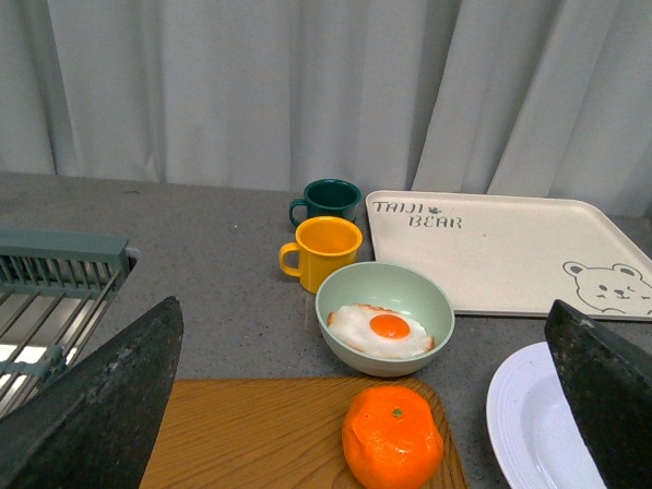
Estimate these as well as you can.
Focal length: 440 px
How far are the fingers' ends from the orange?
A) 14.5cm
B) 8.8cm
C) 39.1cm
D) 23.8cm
D
